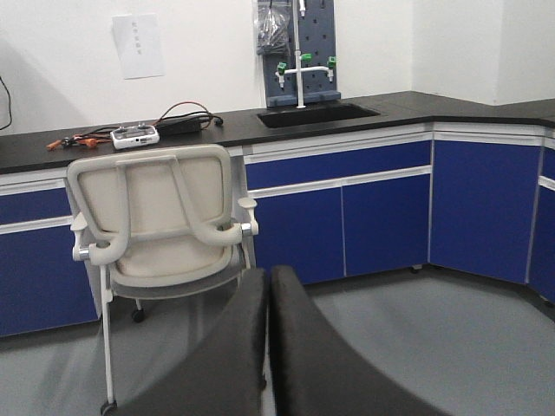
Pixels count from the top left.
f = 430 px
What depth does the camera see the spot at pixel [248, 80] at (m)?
Approximately 2.266 m
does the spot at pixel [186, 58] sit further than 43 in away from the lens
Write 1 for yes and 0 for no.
1
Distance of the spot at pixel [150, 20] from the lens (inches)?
Approximately 82.2 in
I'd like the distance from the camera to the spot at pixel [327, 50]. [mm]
Approximately 2241 mm
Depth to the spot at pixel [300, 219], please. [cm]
Approximately 177.6 cm
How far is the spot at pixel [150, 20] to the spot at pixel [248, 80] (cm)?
Approximately 55.5 cm
